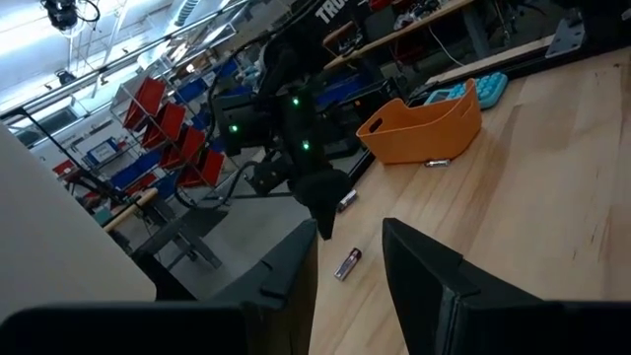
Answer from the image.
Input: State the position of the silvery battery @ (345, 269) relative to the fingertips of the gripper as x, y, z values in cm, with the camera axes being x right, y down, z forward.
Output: (2.8, 10.2, 32.2)
